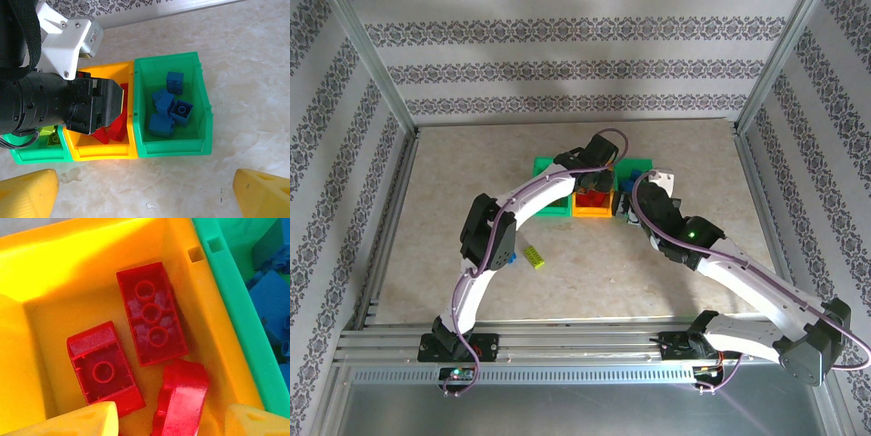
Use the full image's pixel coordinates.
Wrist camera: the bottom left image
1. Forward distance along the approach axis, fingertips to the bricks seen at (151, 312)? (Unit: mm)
Roughly 89 millimeters
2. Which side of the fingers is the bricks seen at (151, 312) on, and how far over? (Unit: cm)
Left: 1.3 centimeters
